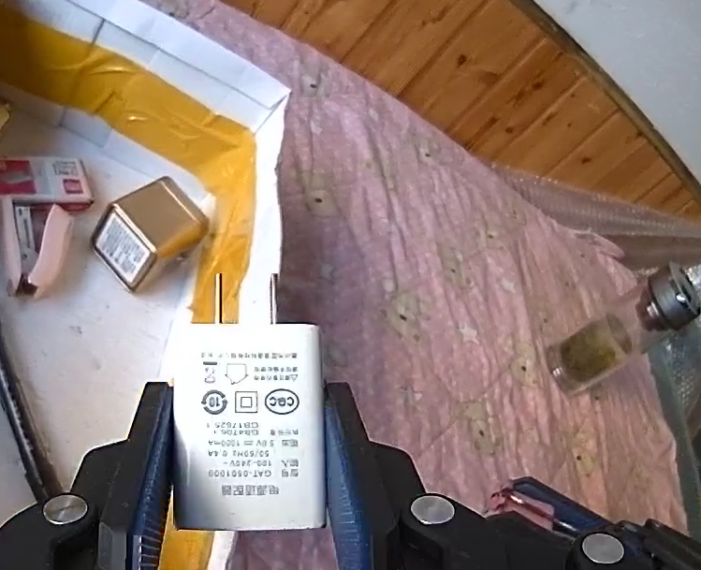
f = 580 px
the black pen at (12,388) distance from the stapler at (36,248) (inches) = 3.3
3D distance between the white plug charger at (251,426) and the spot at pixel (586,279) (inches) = 33.3
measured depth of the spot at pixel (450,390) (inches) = 19.8
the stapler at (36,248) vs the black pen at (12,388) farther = stapler
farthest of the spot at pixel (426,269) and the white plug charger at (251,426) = spot at pixel (426,269)
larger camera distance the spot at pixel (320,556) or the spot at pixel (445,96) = spot at pixel (445,96)
